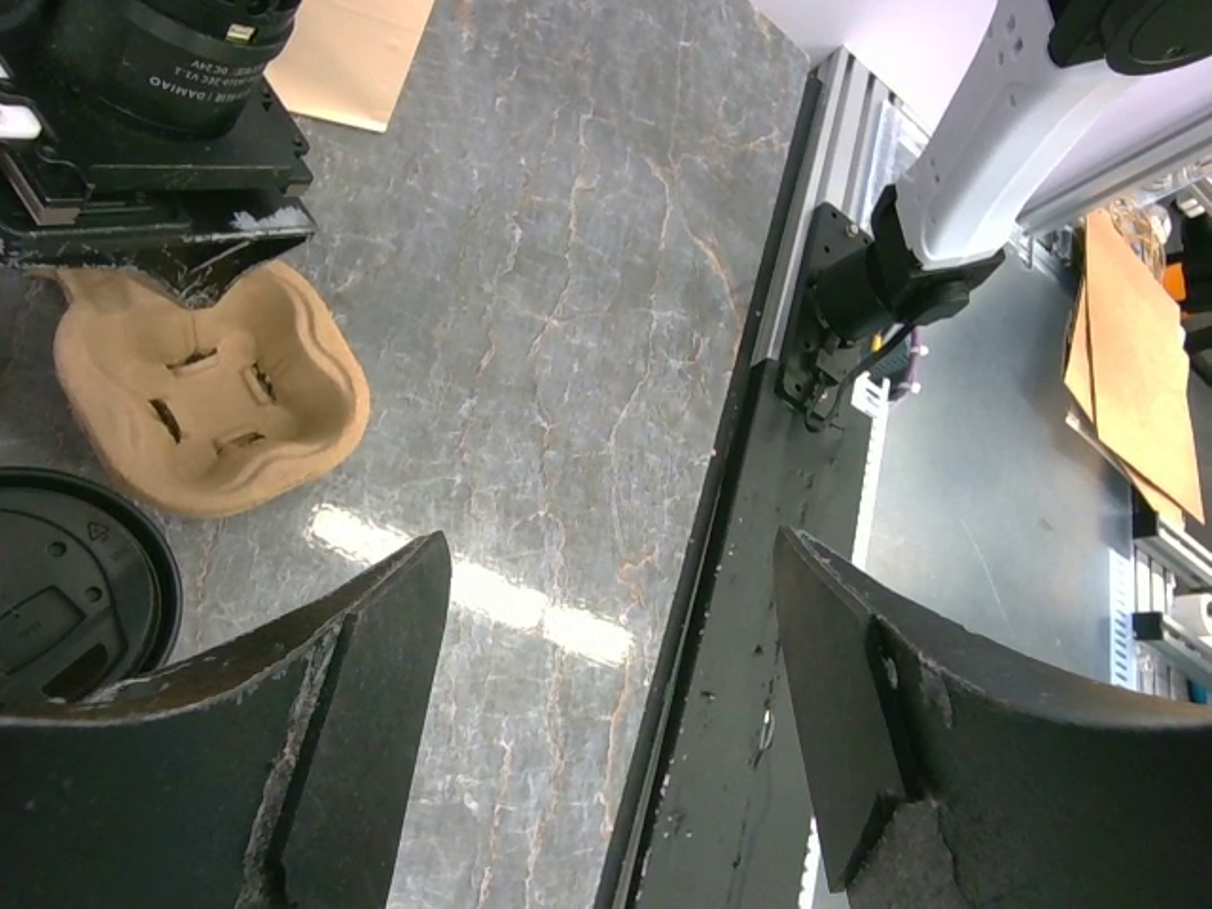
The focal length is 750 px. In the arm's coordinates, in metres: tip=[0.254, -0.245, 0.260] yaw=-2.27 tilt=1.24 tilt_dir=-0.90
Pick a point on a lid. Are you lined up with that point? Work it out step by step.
Lid: pixel (89, 582)
Where the gripper would land if lowered vertically: (362, 636)
Gap right in the image ~ -0.102 m
Gap up in the image ~ 0.006 m
Image right, in the arm's axes = (cos(yaw), sin(yaw)) = (cos(-2.27), sin(-2.27)) = (-0.644, -0.765)
Image up, in the arm's axes = (-sin(yaw), cos(yaw)) = (0.765, -0.644)
Move = gap right * image right + gap up * image up = -0.102 * (-0.644, -0.765) + 0.006 * (0.765, -0.644) = (0.070, 0.074) m
Goal = tip + move = (0.254, -0.245) + (0.070, 0.074) = (0.324, -0.171) m
Length of the move = sqrt(0.070**2 + 0.074**2) = 0.102 m
Lined up (within 0.02 m)? 0.102 >= 0.02, so no
